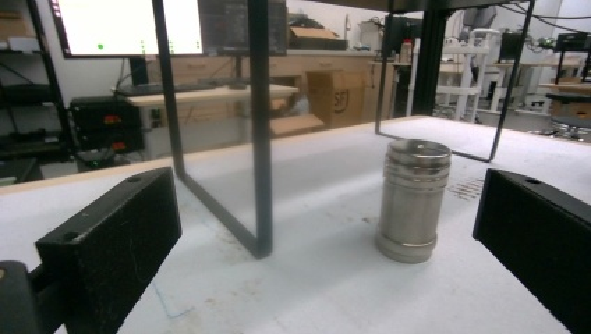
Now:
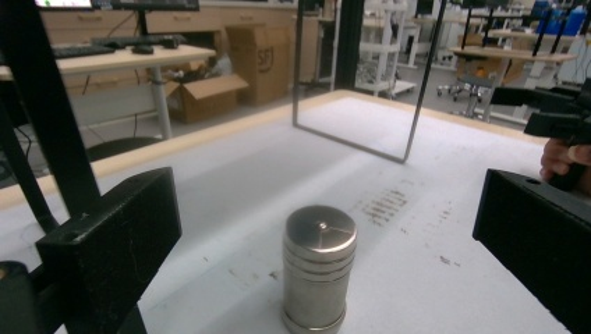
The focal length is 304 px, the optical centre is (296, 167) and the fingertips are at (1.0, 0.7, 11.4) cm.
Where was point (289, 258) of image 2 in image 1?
[391, 170]
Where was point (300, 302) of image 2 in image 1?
[398, 215]
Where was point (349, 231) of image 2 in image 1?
[444, 150]
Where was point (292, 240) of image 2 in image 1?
[395, 151]
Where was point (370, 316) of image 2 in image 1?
[459, 254]
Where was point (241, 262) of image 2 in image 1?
[337, 210]
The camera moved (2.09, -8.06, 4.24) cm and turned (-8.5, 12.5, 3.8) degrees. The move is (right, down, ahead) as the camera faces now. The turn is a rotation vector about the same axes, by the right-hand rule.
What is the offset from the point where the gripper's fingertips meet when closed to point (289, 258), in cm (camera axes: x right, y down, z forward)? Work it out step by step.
Match in image 1: (391, 170)
Lens distortion: small
Corrected for the turn = (391, 170) rotated by (8.5, -12.5, -3.8) degrees = (321, 121)
Shift in y = 121 - 258 = -137 px
Pixels from centre = 121 - 167 = -46 px
Depth = (focal length * move down - pixels from centre * move ahead) / shift = (304 * (-8.06) - (-46) * 4.24) / (-137) = (-2450.24 - (-195.04)) / (-137) = -2255.2 / (-137) = 16.5 cm
Right of the camera = (x - centre x) * depth / focal length = (289 - 296) * 16.5 / 304 = -0.4 cm
Down from the camera = (y - centre y) * depth / focal length = (258 - 167) * 16.5 / 304 = 4.9 cm
Offset = (right, down, depth) - fingertips = (-0.4, 4.9, 16.5) - (1.0, 0.7, 11.4) = (-1.4, 4.2, 5.1) cm
Between the fingers? no
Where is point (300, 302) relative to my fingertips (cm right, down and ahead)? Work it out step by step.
Match in image 1: (398, 215)
Lens distortion: small
Corrected for the turn = (398, 215) rotated by (8.5, -12.5, -3.8) degrees = (329, 164)
Shift in y = 164 - 302 = -138 px
Pixels from centre = 164 - 167 = -3 px
Depth = (focal length * move down - pixels from centre * move ahead) / shift = (304 * (-8.06) - (-3) * 4.24) / (-138) = (-2450.24 - (-12.72)) / (-138) = -2437.52 / (-138) = 17.7 cm
Right of the camera = (x - centre x) * depth / focal length = (300 - 296) * 17.7 / 304 = 0.2 cm
Down from the camera = (y - centre y) * depth / focal length = (302 - 167) * 17.7 / 304 = 7.9 cm
Offset = (right, down, depth) - fingertips = (0.2, 7.9, 17.7) - (1.0, 0.7, 11.4) = (-0.8, 7.2, 6.3) cm
Between the fingers? no
